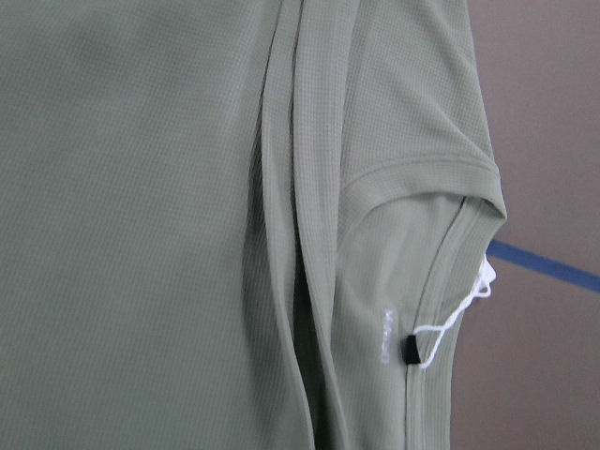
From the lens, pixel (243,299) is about 206mm away.
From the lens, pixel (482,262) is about 241mm away.
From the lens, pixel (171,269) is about 202mm away.
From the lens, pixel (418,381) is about 218mm away.
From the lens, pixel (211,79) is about 227mm away.
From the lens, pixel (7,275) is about 186mm away.
